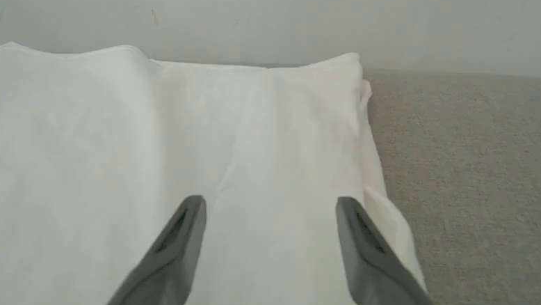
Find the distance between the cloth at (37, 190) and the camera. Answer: ~18.6 centimeters
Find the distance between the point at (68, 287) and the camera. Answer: ~14.2 centimeters
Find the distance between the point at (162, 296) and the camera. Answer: ~7.4 centimeters
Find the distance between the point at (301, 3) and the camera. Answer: ~40.8 centimeters
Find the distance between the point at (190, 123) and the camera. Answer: ~22.8 centimeters
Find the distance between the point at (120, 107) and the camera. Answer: ~25.2 centimeters
